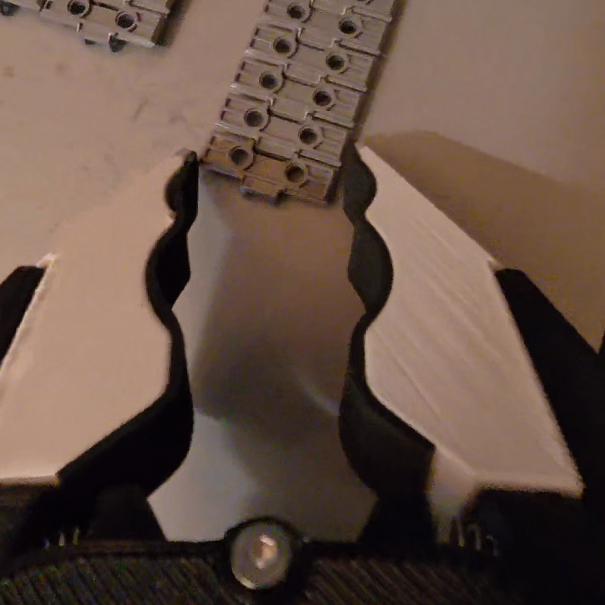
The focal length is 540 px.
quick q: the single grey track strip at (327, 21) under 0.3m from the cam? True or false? true
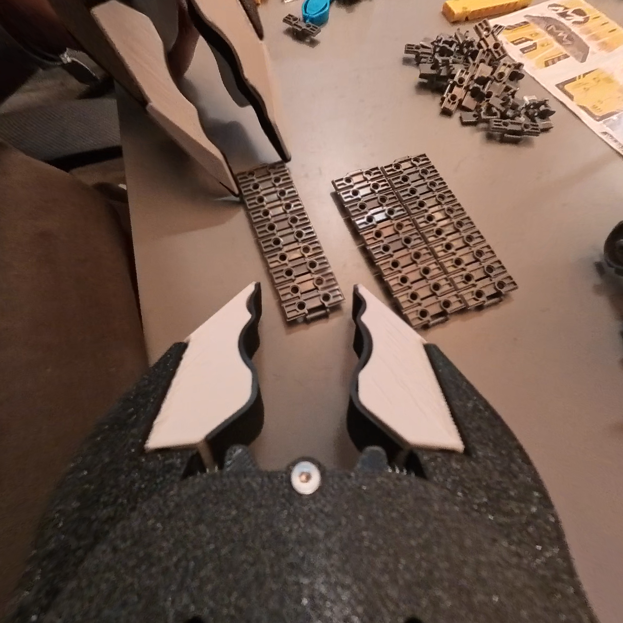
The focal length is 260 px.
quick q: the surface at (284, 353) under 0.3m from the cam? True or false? true
